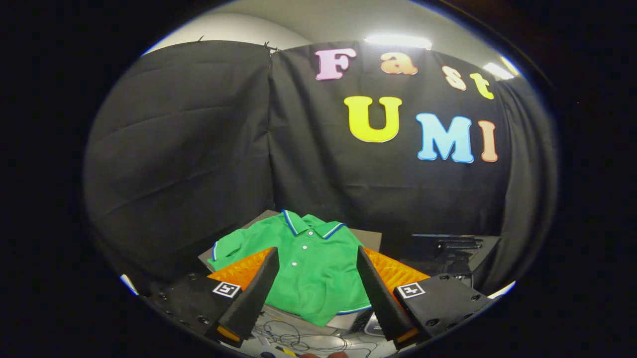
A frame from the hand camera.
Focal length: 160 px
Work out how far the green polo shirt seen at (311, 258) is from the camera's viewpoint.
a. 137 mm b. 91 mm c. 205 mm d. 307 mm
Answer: d. 307 mm
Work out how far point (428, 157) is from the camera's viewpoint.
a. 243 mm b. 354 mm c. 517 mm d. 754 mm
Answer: d. 754 mm
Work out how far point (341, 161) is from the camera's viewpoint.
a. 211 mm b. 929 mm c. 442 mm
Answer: b. 929 mm
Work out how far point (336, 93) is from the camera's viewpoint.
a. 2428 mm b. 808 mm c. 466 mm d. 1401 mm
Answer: b. 808 mm
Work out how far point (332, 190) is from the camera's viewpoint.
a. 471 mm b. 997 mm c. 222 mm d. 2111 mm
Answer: b. 997 mm
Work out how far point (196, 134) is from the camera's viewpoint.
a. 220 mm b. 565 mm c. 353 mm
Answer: b. 565 mm
